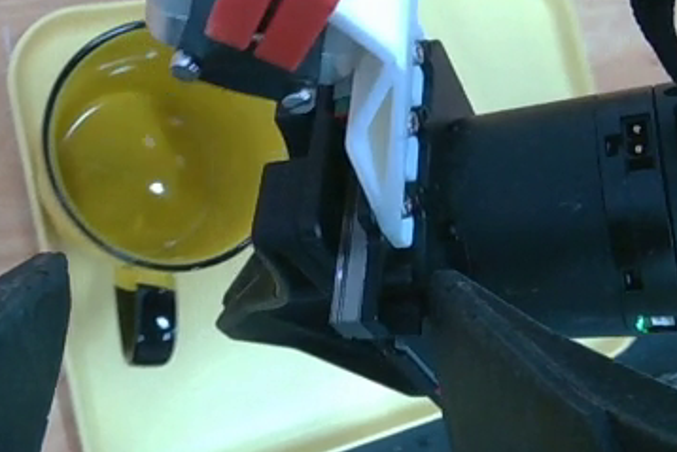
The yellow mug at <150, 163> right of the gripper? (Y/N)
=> N
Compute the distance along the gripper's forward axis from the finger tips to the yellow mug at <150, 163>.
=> 13.6 cm or so.
